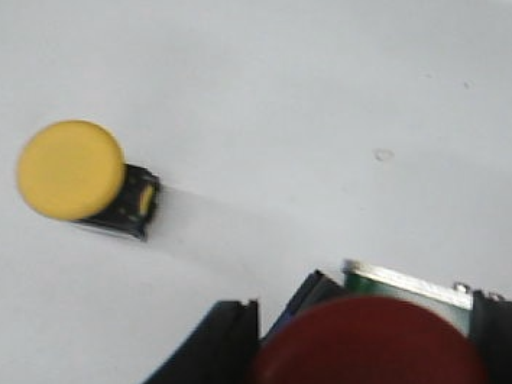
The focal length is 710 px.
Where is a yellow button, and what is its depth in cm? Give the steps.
Pixel: (73, 165)
Opposite edges: (71, 120), (71, 219)
Apparent size = 219 - 120 = 99 px
True size ≈ 3.7 cm
Depth = focal length * true size / apparent size = 710 * 3.7 / 99 = 26.5 cm
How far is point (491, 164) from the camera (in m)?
0.346
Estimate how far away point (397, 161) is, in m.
0.343
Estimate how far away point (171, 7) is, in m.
0.356
